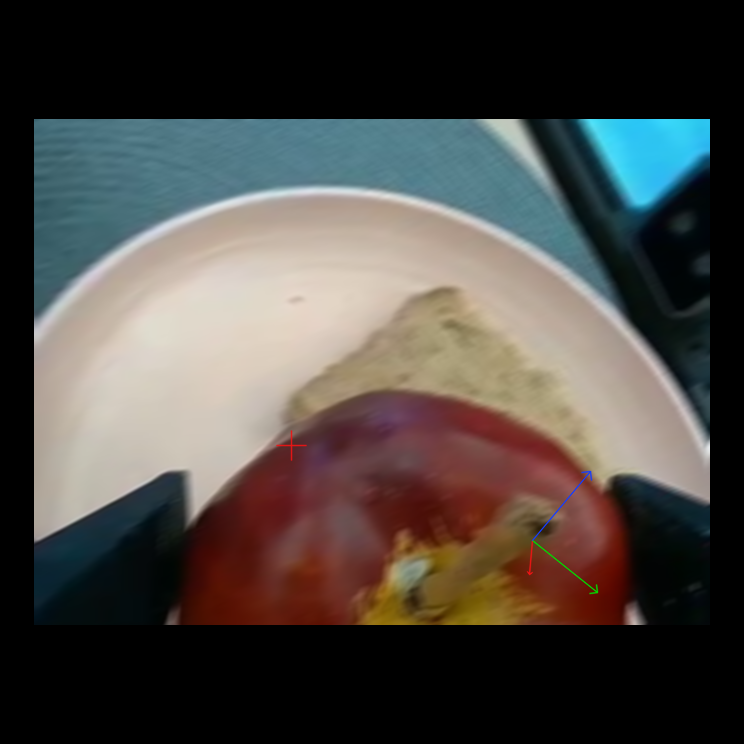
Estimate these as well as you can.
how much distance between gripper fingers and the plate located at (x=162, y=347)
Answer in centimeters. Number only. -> 9.7
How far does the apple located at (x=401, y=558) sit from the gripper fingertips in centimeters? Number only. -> 2.7
